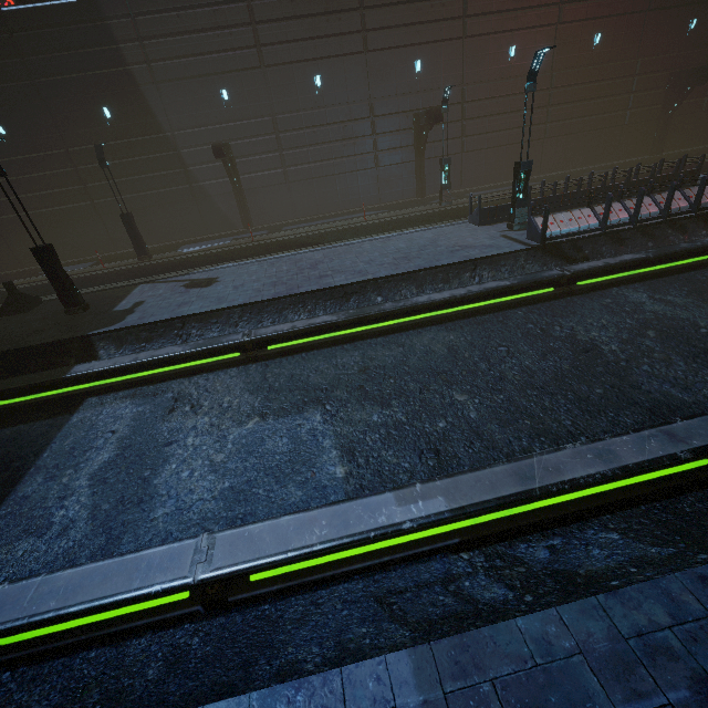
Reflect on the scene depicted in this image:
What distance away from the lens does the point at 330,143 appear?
2261 centimetres

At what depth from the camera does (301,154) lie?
22.5m

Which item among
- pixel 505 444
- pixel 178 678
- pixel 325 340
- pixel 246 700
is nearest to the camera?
pixel 246 700

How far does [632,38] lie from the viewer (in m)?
22.6

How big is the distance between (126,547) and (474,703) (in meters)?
5.55

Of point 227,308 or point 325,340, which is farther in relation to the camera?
point 227,308

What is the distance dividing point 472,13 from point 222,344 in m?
24.4

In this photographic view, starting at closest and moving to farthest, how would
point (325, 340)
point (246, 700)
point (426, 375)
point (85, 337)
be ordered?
point (246, 700) < point (426, 375) < point (325, 340) < point (85, 337)

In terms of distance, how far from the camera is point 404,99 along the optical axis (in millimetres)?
21938

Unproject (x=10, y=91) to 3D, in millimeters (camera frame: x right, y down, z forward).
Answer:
(-18209, -13928, 18766)

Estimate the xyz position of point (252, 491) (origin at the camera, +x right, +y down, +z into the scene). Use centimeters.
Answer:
(-183, 250, 641)

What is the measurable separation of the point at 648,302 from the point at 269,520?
38.1 ft

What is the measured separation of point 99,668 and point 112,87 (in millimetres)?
25891

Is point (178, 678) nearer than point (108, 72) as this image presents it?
Yes

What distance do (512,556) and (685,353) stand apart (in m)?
6.87

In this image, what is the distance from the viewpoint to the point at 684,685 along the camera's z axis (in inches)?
111

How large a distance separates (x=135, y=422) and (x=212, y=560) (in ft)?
18.1

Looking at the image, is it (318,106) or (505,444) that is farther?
(318,106)

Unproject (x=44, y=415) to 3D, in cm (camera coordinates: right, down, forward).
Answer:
(-837, 166, 958)

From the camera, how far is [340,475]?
21.2 ft

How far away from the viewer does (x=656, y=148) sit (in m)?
25.8

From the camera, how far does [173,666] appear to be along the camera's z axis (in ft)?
13.5

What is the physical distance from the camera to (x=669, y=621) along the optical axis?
3172 millimetres
